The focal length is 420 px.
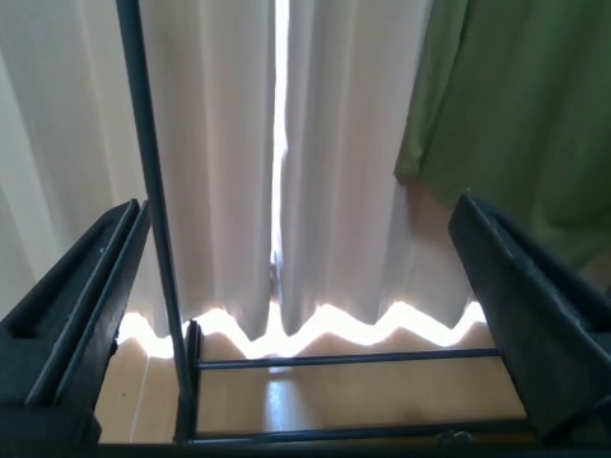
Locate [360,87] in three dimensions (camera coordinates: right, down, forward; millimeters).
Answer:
(88, -233, 694)

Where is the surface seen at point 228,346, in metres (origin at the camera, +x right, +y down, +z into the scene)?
(-0.177, 0.265, 0.926)

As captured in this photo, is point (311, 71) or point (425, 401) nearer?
point (311, 71)

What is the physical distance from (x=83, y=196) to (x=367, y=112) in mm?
538

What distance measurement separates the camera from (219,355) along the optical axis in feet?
2.97

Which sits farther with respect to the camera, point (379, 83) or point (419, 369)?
point (419, 369)

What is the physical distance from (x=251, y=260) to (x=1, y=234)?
504mm

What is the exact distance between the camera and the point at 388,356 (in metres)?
0.93

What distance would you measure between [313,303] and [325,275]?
0.263 feet

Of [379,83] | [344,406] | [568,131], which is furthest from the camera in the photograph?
[344,406]

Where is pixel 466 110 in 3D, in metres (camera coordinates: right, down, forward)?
(0.243, -0.182, 0.661)

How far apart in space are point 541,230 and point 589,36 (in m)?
0.25

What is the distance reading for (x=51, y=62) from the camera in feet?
1.97

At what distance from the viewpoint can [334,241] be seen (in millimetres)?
871

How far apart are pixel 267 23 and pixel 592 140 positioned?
45.0 centimetres

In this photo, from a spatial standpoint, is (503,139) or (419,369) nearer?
(503,139)

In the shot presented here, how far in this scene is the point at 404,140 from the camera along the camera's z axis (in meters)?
0.74

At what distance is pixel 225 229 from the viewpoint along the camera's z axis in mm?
832

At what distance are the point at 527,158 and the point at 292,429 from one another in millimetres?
614

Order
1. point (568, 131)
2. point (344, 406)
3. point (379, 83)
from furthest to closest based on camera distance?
point (344, 406) → point (379, 83) → point (568, 131)

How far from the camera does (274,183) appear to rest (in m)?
0.77

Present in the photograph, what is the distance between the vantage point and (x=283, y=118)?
700 mm

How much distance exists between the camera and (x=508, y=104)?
23.96 inches
